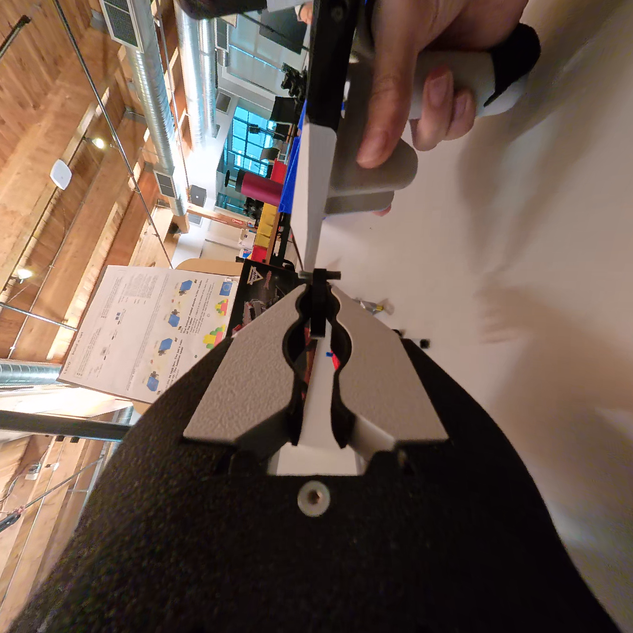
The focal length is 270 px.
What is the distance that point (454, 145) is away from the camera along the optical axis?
0.684 ft

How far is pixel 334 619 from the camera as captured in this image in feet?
0.123

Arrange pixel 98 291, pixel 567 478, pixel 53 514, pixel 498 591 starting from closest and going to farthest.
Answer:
pixel 498 591
pixel 567 478
pixel 98 291
pixel 53 514

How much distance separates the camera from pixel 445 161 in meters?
0.215

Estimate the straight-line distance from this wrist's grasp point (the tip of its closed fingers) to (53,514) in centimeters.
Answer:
753.6

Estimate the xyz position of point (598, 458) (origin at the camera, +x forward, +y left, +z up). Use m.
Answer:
(0.092, -0.097, -0.049)

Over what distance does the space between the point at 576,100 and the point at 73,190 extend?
5.353m

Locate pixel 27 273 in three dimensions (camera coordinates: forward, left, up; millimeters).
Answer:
(3049, 3314, 498)

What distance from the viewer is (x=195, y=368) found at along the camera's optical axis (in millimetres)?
84

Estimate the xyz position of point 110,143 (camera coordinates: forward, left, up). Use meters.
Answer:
(4.157, 3.217, 2.712)

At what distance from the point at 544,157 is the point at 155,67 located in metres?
4.969

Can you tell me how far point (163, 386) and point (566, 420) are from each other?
58.8 cm

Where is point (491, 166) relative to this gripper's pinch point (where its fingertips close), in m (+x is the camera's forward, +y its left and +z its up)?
(0.016, -0.111, 0.081)

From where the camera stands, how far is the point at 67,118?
9.861 ft

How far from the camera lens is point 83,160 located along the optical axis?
12.418ft

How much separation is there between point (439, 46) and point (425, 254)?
11.9cm

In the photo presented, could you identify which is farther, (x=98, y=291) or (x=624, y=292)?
(x=98, y=291)

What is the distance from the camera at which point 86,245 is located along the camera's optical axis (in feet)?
12.845

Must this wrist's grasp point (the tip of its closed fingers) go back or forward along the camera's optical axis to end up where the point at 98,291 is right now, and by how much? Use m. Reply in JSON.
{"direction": "forward", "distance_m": 0.490}

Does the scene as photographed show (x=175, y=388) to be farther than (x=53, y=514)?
No

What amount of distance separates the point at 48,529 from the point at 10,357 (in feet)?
12.117

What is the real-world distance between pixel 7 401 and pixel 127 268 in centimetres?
360.5

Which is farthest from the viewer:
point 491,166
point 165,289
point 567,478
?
point 165,289

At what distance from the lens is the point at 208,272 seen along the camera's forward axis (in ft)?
1.920

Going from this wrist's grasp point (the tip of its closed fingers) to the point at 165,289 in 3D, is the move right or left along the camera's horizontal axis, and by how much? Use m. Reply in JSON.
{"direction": "left", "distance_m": 0.334}

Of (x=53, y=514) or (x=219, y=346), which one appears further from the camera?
(x=53, y=514)

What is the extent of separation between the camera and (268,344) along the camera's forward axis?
9.4 cm
